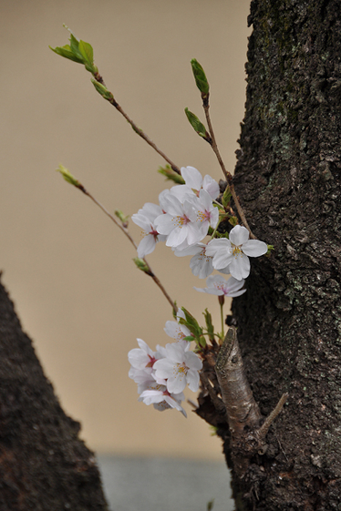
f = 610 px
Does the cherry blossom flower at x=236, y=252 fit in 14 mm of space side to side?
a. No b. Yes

a. No

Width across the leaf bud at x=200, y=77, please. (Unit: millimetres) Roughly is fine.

6 mm

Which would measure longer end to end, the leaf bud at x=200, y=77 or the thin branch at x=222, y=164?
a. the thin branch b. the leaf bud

a. the thin branch

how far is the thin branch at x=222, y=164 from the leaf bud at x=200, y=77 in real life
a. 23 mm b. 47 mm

b. 47 mm

